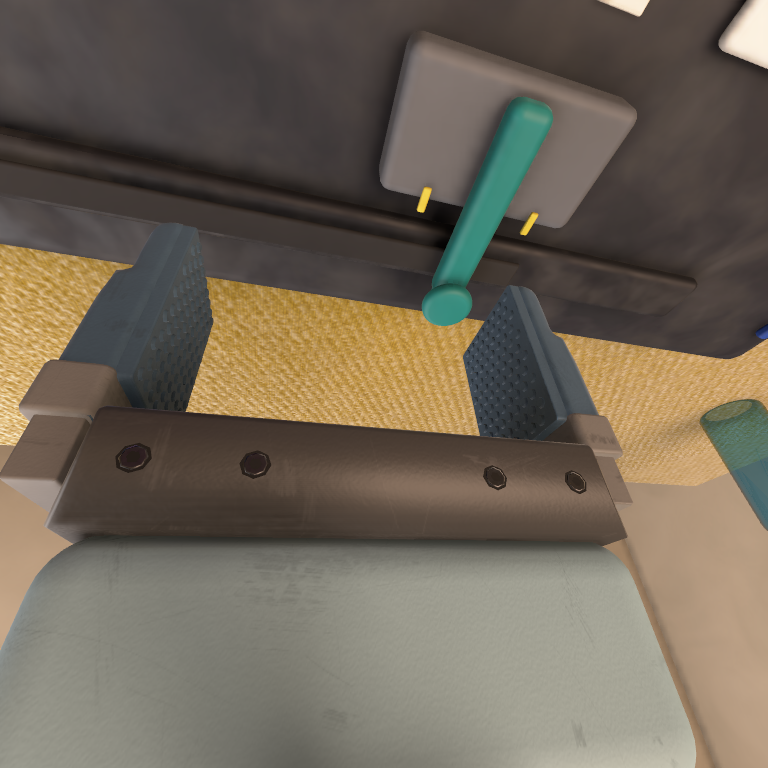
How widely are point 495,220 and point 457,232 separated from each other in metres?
0.018

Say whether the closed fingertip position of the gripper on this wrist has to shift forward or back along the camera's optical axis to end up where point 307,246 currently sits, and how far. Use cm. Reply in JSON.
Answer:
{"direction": "forward", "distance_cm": 7.0}

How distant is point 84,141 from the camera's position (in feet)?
0.555

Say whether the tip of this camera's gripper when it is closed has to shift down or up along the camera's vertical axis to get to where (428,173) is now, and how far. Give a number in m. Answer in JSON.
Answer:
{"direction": "up", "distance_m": 0.067}

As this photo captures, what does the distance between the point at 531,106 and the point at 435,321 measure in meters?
0.104

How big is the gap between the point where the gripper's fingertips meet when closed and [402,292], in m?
0.127

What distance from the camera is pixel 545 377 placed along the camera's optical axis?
0.332 ft

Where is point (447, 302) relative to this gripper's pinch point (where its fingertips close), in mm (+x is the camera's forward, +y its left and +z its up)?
(75, -44, 17)

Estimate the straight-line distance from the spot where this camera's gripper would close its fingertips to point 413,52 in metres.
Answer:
0.095

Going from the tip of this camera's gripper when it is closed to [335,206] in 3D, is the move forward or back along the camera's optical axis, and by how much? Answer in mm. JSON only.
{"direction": "forward", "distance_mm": 61}

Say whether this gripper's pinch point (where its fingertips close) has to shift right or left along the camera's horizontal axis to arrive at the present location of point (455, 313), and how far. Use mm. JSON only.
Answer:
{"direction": "right", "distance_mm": 50}

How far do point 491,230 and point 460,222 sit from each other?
15 mm

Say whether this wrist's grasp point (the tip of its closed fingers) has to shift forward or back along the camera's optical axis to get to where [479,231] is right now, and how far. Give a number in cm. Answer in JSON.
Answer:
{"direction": "forward", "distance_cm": 5.0}

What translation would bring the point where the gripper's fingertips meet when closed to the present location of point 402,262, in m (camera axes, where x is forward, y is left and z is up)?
(0.081, -0.020, 0.040)

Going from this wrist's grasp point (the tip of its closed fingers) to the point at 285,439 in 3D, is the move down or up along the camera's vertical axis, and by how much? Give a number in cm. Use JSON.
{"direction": "down", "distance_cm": 3.7}

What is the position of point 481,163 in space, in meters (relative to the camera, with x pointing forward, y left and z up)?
(0.165, -0.043, 0.097)

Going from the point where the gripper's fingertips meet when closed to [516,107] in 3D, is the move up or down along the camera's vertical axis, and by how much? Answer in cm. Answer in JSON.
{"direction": "up", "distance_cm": 7.6}

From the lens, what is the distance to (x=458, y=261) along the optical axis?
0.191 metres

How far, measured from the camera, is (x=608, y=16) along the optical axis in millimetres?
143

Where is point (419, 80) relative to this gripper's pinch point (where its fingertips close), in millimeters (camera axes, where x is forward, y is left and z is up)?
(12, -23, 86)
